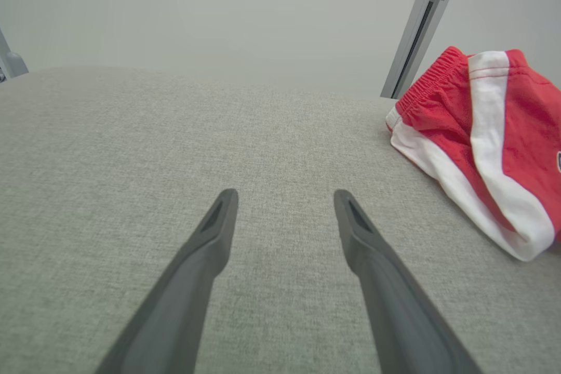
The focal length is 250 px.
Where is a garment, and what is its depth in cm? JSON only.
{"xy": [517, 146], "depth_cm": 17.3}
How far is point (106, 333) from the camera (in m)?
0.107
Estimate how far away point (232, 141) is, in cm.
21.7
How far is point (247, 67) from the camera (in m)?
0.623
